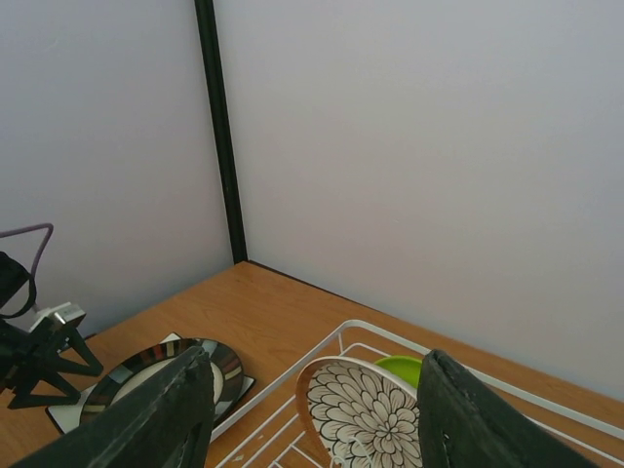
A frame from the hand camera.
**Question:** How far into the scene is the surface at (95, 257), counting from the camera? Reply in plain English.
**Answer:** About 77.4cm.

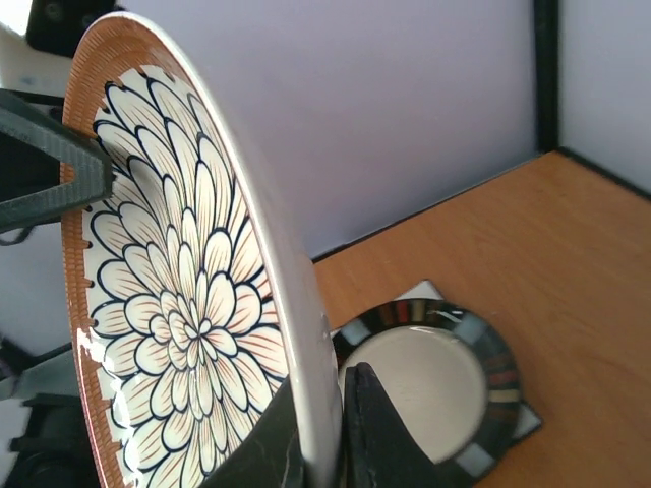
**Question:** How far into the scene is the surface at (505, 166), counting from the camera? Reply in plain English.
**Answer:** About 72.1cm.

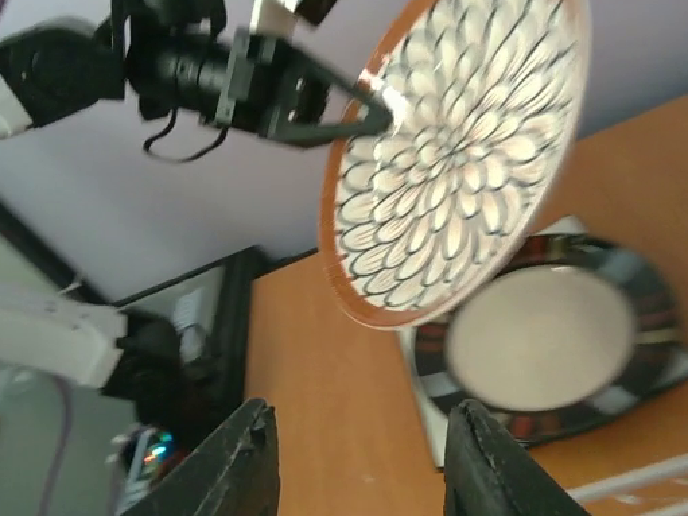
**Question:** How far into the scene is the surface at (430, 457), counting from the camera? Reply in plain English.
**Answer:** About 44.9cm.

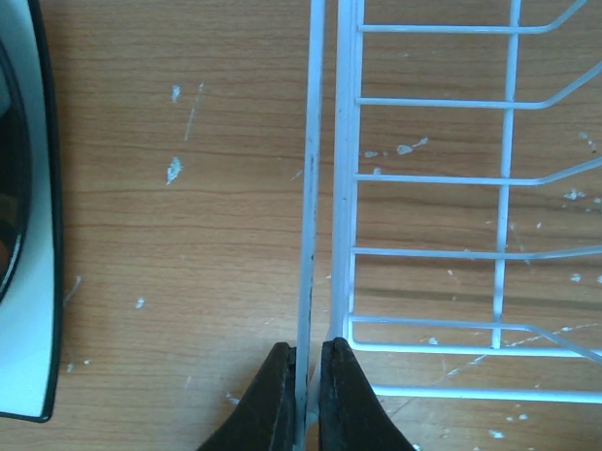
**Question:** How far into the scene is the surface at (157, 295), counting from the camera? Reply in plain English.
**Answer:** About 19.7cm.

